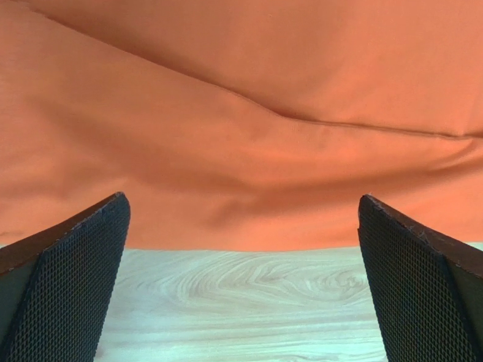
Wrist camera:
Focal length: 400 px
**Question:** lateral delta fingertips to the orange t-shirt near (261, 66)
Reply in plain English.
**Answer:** Roughly 0.9 cm to the right for the orange t-shirt near (261, 66).

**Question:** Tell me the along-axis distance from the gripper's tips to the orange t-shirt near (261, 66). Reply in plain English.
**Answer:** About 9.7 cm along the axis.

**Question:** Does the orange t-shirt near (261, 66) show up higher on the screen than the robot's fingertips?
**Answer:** Yes.

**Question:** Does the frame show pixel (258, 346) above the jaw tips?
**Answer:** No.

